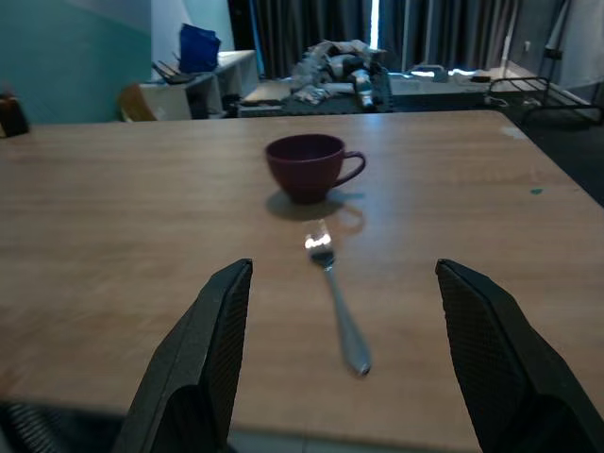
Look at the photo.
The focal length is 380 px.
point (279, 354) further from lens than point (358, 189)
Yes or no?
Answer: No
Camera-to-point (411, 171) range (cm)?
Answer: 50.6
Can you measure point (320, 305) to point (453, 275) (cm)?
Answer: 21.4
